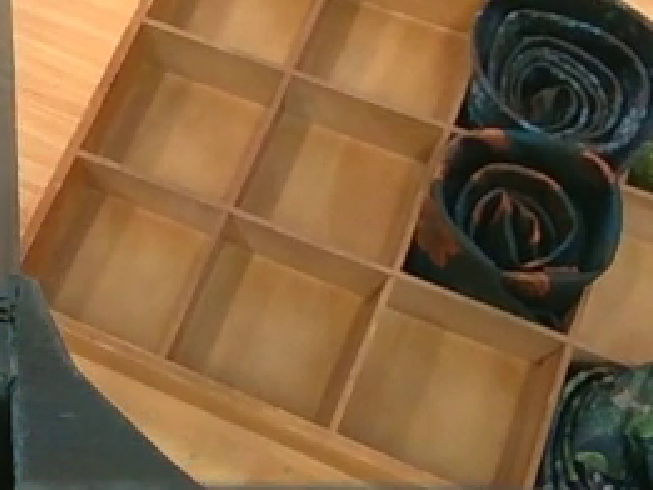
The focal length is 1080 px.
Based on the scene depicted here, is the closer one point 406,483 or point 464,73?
point 406,483

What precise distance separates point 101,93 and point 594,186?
0.794 feet

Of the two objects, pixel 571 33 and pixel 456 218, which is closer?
pixel 456 218

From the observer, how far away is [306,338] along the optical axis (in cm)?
57.4

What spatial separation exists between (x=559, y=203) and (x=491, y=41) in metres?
0.091

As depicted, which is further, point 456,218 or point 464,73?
point 464,73

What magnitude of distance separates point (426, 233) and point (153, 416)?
0.162 m

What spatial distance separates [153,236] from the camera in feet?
1.903

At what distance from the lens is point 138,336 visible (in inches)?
22.09

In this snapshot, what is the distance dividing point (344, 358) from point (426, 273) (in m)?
0.057

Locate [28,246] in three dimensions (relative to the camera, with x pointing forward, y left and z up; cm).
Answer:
(52.4, 14.7, -0.2)

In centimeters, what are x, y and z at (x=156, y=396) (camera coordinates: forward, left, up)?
(55.7, 8.7, -7.8)

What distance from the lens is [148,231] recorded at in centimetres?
58.1

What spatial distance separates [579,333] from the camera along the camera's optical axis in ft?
1.793

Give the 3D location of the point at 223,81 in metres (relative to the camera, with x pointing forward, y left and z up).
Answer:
(0.602, 0.057, 0.091)

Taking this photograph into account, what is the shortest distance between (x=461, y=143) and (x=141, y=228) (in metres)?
0.169

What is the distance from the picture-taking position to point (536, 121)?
59.7 centimetres

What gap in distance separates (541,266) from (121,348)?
0.655 ft

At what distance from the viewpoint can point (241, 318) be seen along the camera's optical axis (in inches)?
22.56

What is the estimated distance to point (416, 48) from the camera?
63.7 centimetres

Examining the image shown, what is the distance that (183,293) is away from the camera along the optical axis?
0.569 m
